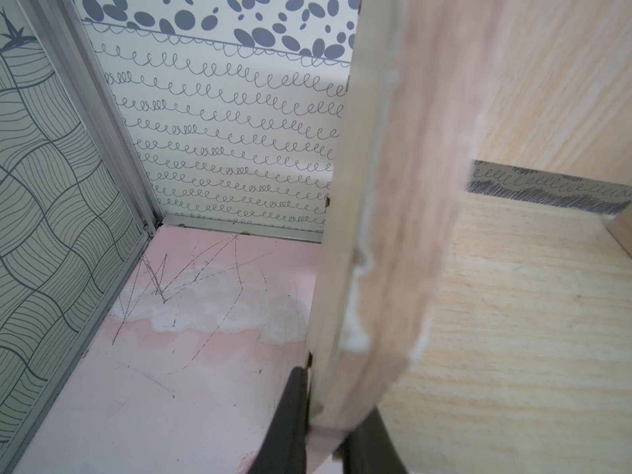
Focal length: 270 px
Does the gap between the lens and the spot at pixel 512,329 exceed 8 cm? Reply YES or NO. YES
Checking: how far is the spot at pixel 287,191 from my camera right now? 44.6 cm
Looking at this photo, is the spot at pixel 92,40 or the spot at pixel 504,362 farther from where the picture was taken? the spot at pixel 92,40
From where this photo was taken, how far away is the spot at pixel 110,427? 28.9 cm
